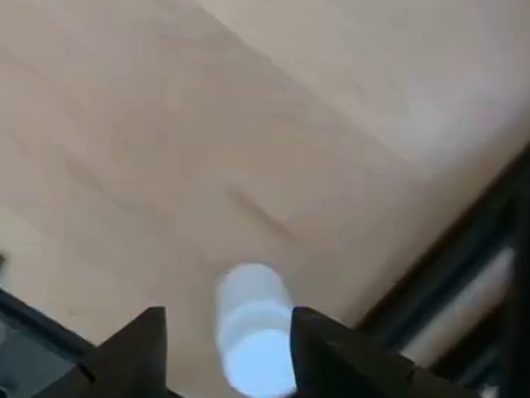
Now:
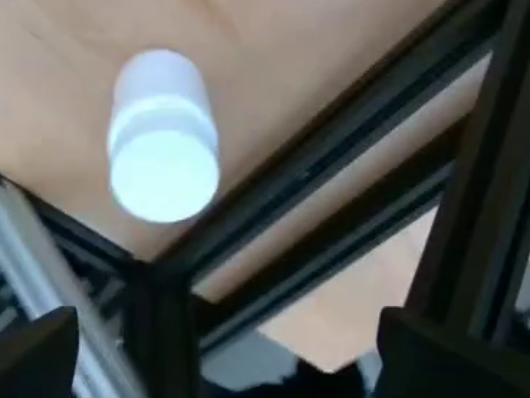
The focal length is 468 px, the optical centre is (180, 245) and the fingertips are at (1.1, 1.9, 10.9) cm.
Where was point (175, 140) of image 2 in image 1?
[270, 337]
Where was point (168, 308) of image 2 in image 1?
out of view
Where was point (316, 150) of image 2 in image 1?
[383, 330]
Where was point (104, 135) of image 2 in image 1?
[213, 334]
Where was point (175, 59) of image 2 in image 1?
[261, 270]
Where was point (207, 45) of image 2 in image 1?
[284, 256]
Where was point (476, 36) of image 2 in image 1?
[493, 237]
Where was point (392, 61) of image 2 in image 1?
[433, 255]
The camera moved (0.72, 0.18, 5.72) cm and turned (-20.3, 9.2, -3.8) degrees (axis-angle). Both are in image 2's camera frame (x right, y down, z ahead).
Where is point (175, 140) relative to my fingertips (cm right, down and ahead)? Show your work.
Match in image 1: (270, 337)
Lens distortion: small
With the camera's turn undone = (270, 337) rotated by (20.3, -9.2, 3.8) degrees = (192, 172)
Disparity in y = 172 - 140 = 32 px
Pixels from centre = 172 - 245 = -73 px
Depth = (focal length · move down - pixels from centre · move ahead) / disparity = (468 · 0.18 - (-73) · 5.72) / 32 = (84.24 - (-417.56)) / 32 = 501.8 / 32 = 15.7 cm
Right of the camera = (x - centre x) · depth / focal length = (175 - 180) · 15.7 / 468 = -0.2 cm
Down from the camera = (y - centre y) · depth / focal length = (140 - 245) · 15.7 / 468 = -3.5 cm
Offset = (right, down, depth) - fingertips = (-0.2, -3.5, 15.7) - (1.1, 1.9, 10.9) = (-1.3, -5.4, 4.8) cm
Between the fingers? no
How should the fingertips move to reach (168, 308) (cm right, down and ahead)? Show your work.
Match in image 1: out of view, so can't triangulate
Estimated depth ≈ 24.4 cm
Right of the camera = (x - centre x) · depth / focal length = (168 - 180) · 24.4 / 468 = -0.6 cm
Down from the camera = (y - centre y) · depth / focal length = (308 - 245) · 24.4 / 468 = 3.3 cm
Offset = (right, down, depth) - fingertips = (-0.6, 3.3, 24.4) - (1.1, 1.9, 10.9) = (-1.7, 1.4, 13.5) cm
Between the fingers? no
